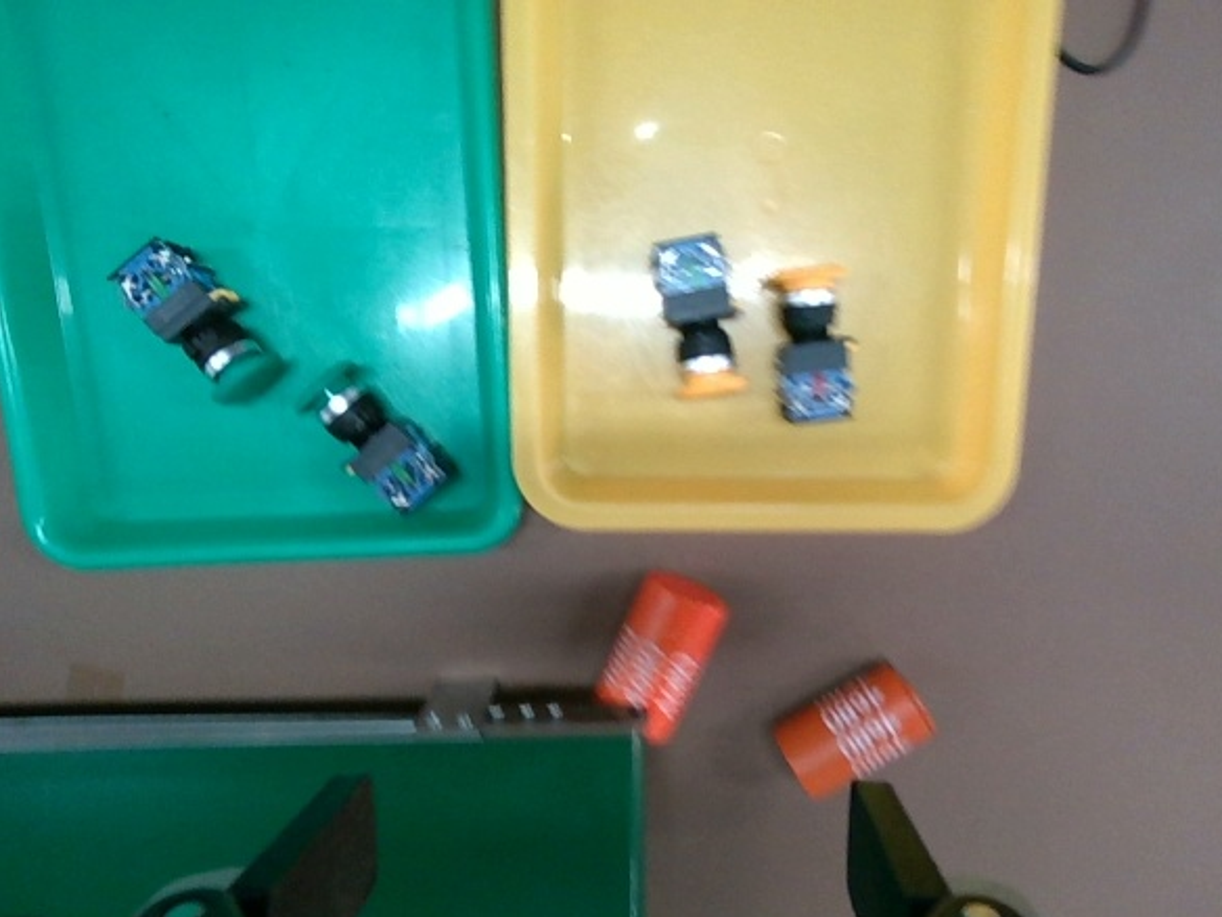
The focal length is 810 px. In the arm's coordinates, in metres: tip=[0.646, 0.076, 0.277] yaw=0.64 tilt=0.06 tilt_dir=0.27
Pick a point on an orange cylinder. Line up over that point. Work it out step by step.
Orange cylinder: pixel (869, 721)
Where the gripper would land: (618, 541)
Gap right in the image ≈ 0.136 m
Gap up in the image ≈ -0.099 m
Image right, in the arm's axes = (cos(yaw), sin(yaw)) = (cos(0.64), sin(0.64)) = (0.802, 0.597)
Image up, in the arm's axes = (-sin(yaw), cos(yaw)) = (-0.597, 0.802)
Move = gap right * image right + gap up * image up = 0.136 * (0.802, 0.597) + (-0.099) * (-0.597, 0.802) = (0.168, 0.002) m
New position = tip + move = (0.646, 0.076) + (0.168, 0.002) = (0.814, 0.078) m
Length of the move = sqrt(0.168^2 + 0.002^2) = 0.168 m
Lined up before the move (within 0.02 m)? 0.168 >= 0.02, so no
